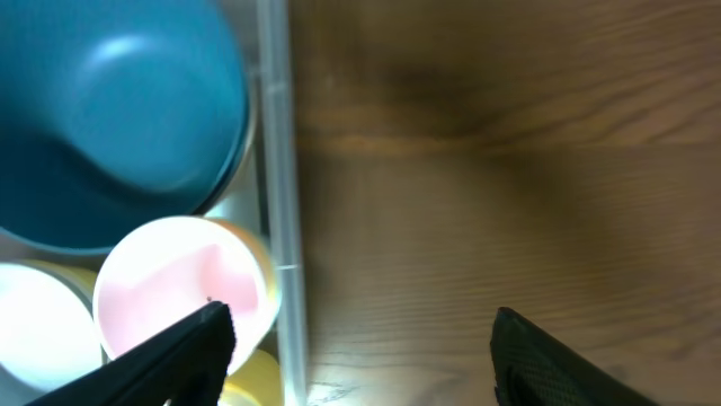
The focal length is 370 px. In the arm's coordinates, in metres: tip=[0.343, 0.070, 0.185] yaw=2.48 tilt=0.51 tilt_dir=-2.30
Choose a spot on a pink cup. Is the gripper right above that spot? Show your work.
Pink cup: at (188, 261)
Where the gripper would land: (348, 265)
Gap right in the picture: about -0.085 m
Gap up in the picture: about 0.011 m
Picture right, in the arm's axes = (cos(yaw), sin(yaw)) = (cos(2.48), sin(2.48)) = (-0.789, 0.614)
Picture up, in the arm's axes = (-sin(yaw), cos(yaw)) = (-0.614, -0.789)
Move = gap right * picture right + gap up * picture up = -0.085 * (-0.789, 0.614) + 0.011 * (-0.614, -0.789) = (0.060, -0.061) m
Goal = tip + move = (0.343, 0.070) + (0.060, -0.061) = (0.403, 0.009) m
Distance to move = sqrt(0.060^2 + (-0.061)^2) = 0.086 m
Lined up (within 0.02 m)? 0.086 >= 0.02, so no
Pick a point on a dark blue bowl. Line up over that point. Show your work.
Dark blue bowl: at (124, 95)
Where the gripper would land: (348, 265)
Gap right in the picture: about -0.168 m
Gap up in the picture: about 0.126 m
Picture right, in the arm's axes = (cos(yaw), sin(yaw)) = (cos(2.48), sin(2.48)) = (-0.789, 0.614)
Picture up, in the arm's axes = (-sin(yaw), cos(yaw)) = (-0.614, -0.789)
Move = gap right * picture right + gap up * picture up = -0.168 * (-0.789, 0.614) + 0.126 * (-0.614, -0.789) = (0.055, -0.203) m
Goal = tip + move = (0.343, 0.070) + (0.055, -0.203) = (0.398, -0.133) m
Distance to move = sqrt(0.055^2 + (-0.203)^2) = 0.210 m
Lined up before moving (within 0.02 m)? 0.210 >= 0.02, so no
